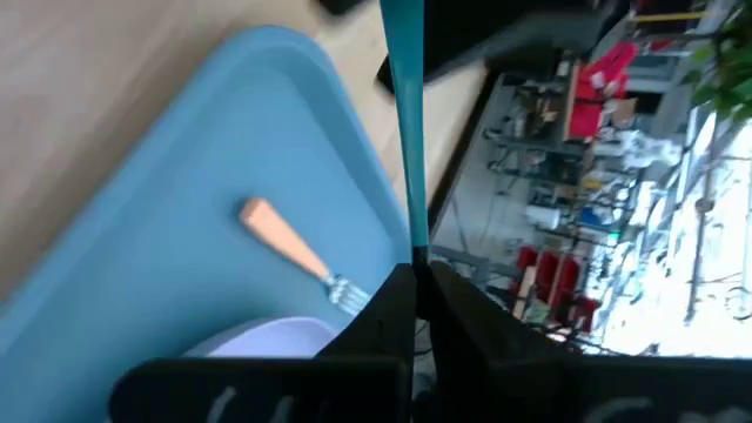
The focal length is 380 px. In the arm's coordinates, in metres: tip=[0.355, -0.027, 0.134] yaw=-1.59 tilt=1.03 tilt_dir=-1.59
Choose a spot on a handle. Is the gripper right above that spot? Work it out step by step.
Handle: at (262, 219)
Going straight down, the gripper lands at: (148, 198)
Gap right in the image ~ 0.058 m
Gap up in the image ~ -0.027 m
Image right, in the arm's axes = (cos(yaw), sin(yaw)) = (cos(-1.59), sin(-1.59)) = (-0.019, -1.000)
Image up, in the arm's axes = (-sin(yaw), cos(yaw)) = (1.000, -0.019)
Move = gap right * image right + gap up * image up = 0.058 * (-0.019, -1.000) + (-0.027) * (1.000, -0.019) = (-0.028, -0.057) m
Goal = tip + move = (0.355, -0.027) + (-0.028, -0.057) = (0.327, -0.084) m
Distance to move = sqrt((-0.028)**2 + (-0.057)**2) = 0.064 m
Lined up (within 0.02 m)? 0.064 >= 0.02, so no
